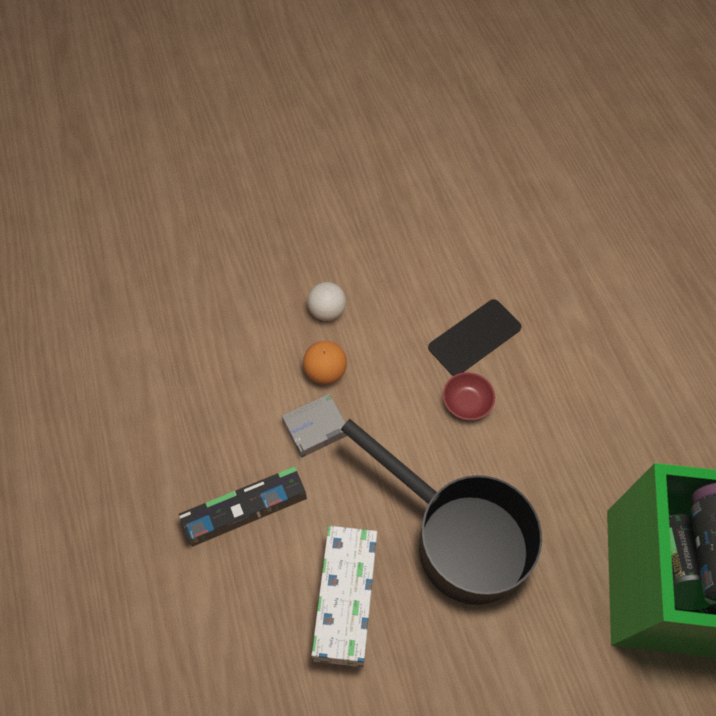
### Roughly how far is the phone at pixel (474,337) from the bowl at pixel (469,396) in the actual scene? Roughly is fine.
About 0.1 m

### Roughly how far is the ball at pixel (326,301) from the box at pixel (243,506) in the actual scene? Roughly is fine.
About 0.4 m

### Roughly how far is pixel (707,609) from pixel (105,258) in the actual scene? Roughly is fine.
About 1.1 m

